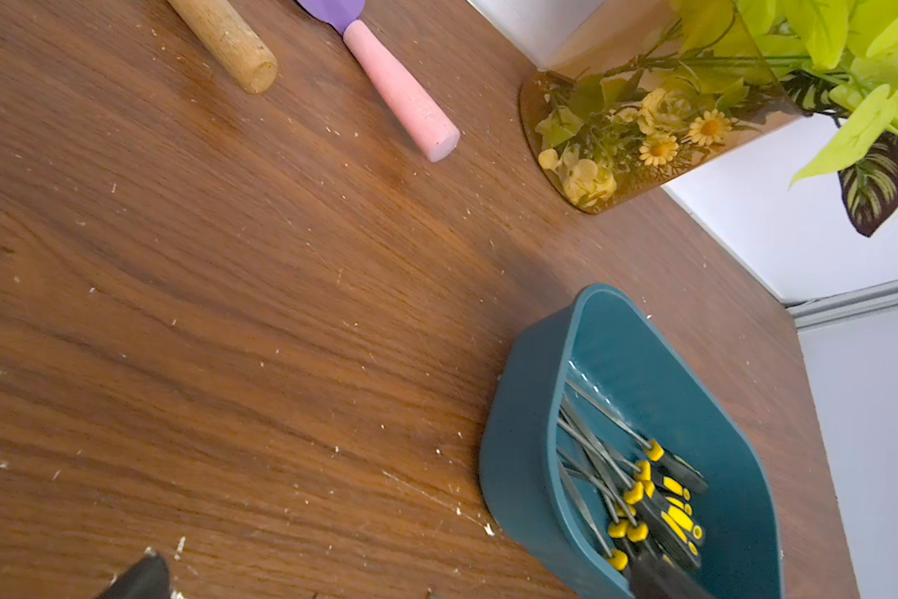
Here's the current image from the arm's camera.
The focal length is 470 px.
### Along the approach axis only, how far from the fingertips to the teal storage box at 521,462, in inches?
4.7 inches

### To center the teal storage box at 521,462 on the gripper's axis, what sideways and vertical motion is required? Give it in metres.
0.065 metres to the right, 0.091 metres down

